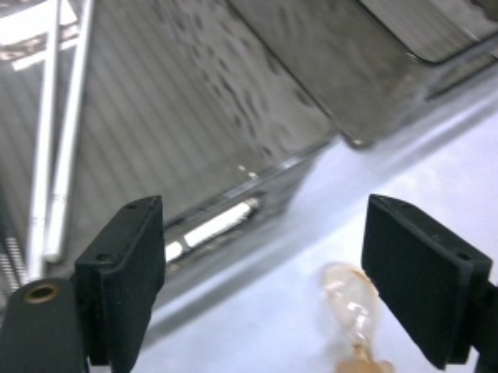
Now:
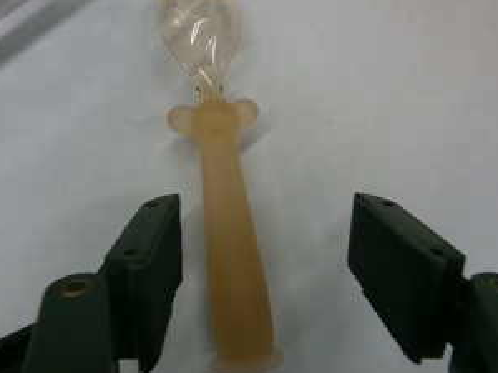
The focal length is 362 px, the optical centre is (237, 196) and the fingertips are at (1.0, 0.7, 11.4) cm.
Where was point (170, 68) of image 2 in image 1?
[326, 320]
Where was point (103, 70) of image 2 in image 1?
[282, 316]
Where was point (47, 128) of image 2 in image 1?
[242, 355]
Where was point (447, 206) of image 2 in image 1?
out of view
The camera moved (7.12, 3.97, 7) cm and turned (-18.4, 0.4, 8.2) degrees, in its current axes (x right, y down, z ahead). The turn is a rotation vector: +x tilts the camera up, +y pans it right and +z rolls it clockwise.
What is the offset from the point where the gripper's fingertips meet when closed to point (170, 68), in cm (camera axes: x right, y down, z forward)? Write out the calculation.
Same point in image 1: (326, 320)
Lens distortion: small
Without the rotation = (326, 320) rotated by (18.4, -0.4, -8.2) degrees = (327, 187)
Parallax in x = 327 - 170 = 157 px
Pixels from centre = 327 - 237 = 90 px
Depth = (focal length * move right - pixels from centre * move ahead) / parallax = (362 * 7.12 - 90 * 7) / 157 = (2577.44 - 630) / 157 = 1947.44 / 157 = 12.4 cm
Right of the camera = (x - centre x) * depth / focal length = (170 - 237) * 12.4 / 362 = -2.3 cm
Down from the camera = (y - centre y) * depth / focal length = (68 - 196) * 12.4 / 362 = -4.4 cm
Offset = (right, down, depth) - fingertips = (-2.3, -4.4, 12.4) - (1.0, 0.7, 11.4) = (-3.3, -5.1, 1.0) cm
Would closing now pinch that exact spot? no
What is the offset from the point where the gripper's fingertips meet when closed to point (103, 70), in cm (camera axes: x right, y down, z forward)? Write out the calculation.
Same point in image 1: (282, 316)
Lens distortion: small
Without the rotation = (282, 316) rotated by (18.4, -0.4, -8.2) degrees = (285, 189)
Parallax in x = 285 - 103 = 182 px
Pixels from centre = 285 - 237 = 48 px
Depth = (focal length * move right - pixels from centre * move ahead) / parallax = (362 * 7.12 - 48 * 7) / 182 = (2577.44 - 336) / 182 = 2241.44 / 182 = 12.3 cm
Right of the camera = (x - centre x) * depth / focal length = (103 - 237) * 12.3 / 362 = -4.6 cm
Down from the camera = (y - centre y) * depth / focal length = (70 - 196) * 12.3 / 362 = -4.3 cm
Offset = (right, down, depth) - fingertips = (-4.6, -4.3, 12.3) - (1.0, 0.7, 11.4) = (-5.6, -5.0, 0.9) cm
Would closing now pinch that exact spot? no
